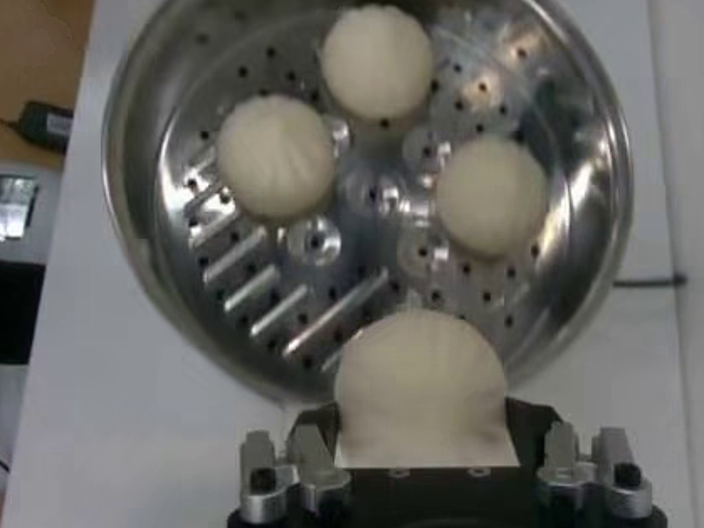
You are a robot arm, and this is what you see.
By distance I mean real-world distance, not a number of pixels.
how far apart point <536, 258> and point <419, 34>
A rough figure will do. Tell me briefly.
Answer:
I get 17 centimetres.
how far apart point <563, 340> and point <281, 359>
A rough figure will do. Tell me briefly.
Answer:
I get 17 centimetres.
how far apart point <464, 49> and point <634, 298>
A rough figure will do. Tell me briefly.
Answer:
I get 30 centimetres.
